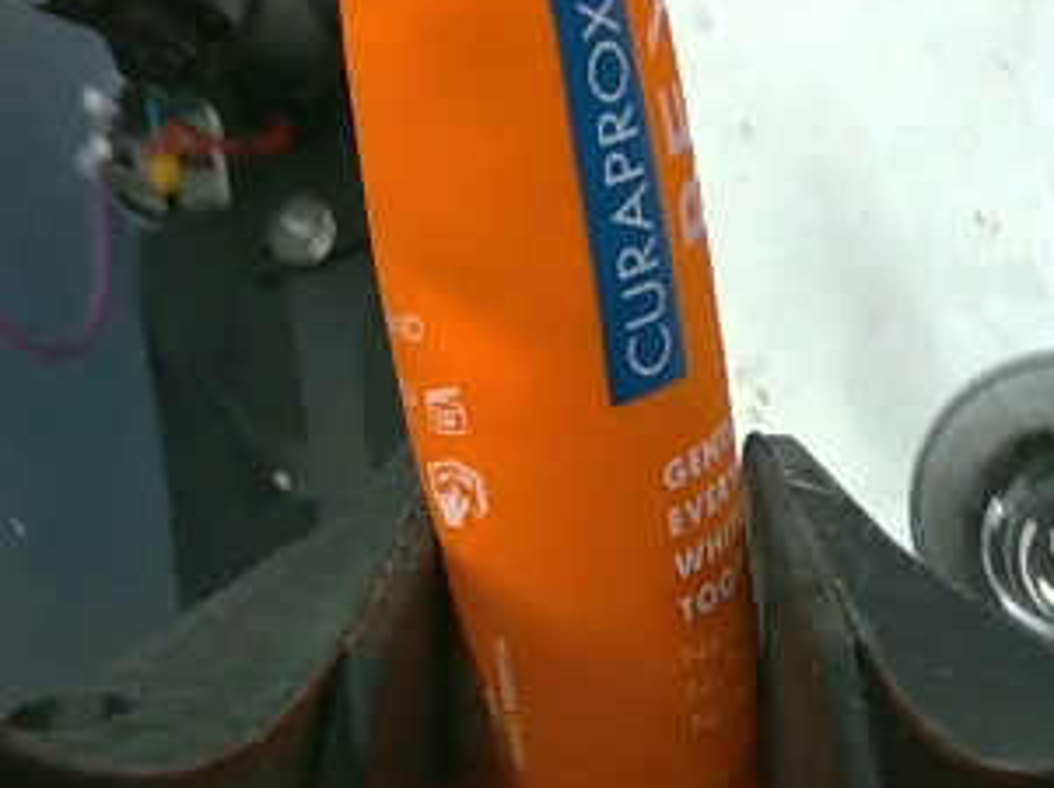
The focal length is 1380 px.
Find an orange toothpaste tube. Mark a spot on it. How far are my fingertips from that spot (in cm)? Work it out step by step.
Where the fingertips would meet: pixel (610, 463), depth ≈ 14.9 cm
Orange toothpaste tube: pixel (523, 127), depth ≈ 10.2 cm
Forward = object depth - fingertip depth = 10.2 - 14.9 = -4.7 cm
Right of the fingertips ≈ -0.6 cm
Down from the fingertips ≈ -3.1 cm
Straight-line distance = sqrt(forward^2 + right^2 + down^2) = sqrt((-4.7)^2 + (-0.6)^2 + (-3.1)^2) = 5.7 cm
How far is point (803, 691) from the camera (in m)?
0.101
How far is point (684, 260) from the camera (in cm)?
11.2
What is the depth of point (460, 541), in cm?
11.2
